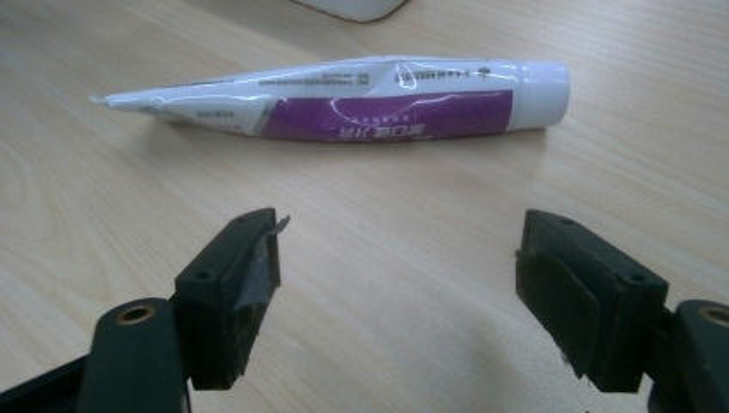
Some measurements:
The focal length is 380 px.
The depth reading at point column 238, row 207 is 16 centimeters.
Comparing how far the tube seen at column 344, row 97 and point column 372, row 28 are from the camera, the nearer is the tube seen at column 344, row 97.
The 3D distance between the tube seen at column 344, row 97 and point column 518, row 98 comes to 7 centimeters.
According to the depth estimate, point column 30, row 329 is 14 centimeters from the camera.
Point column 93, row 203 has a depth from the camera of 17 centimeters.
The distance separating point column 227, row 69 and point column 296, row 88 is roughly 8 centimeters.
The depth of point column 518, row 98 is 15 centimeters.
